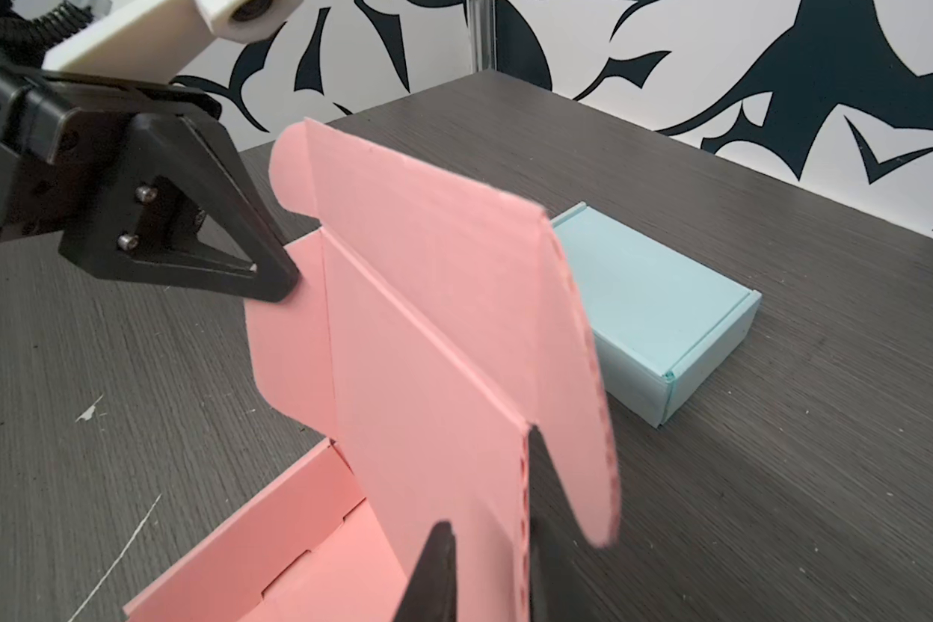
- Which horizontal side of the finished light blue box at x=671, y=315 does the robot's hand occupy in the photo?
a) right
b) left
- b
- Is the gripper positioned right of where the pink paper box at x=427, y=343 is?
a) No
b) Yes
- b
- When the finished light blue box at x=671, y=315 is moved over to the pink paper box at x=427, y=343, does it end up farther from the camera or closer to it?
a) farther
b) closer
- b
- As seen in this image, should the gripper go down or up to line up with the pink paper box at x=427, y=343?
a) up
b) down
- a
